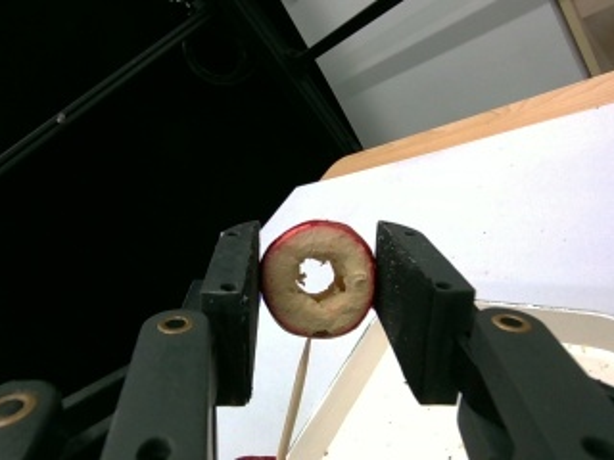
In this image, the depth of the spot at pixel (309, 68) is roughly 1281 mm.
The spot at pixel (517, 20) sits 1282 mm from the camera.
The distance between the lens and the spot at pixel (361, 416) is 244 mm.
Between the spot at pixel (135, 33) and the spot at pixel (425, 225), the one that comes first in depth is the spot at pixel (425, 225).
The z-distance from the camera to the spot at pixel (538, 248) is 264 mm.
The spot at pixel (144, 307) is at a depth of 1066 mm.
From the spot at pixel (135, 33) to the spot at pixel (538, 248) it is 1112 mm.
